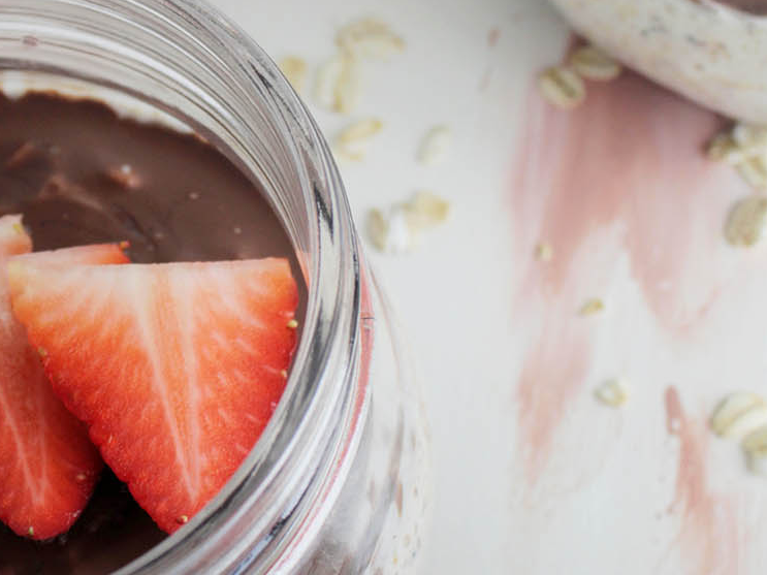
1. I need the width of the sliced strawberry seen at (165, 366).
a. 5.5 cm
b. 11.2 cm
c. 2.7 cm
c. 2.7 cm
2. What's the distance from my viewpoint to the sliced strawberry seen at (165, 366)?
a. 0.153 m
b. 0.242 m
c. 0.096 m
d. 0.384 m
b. 0.242 m
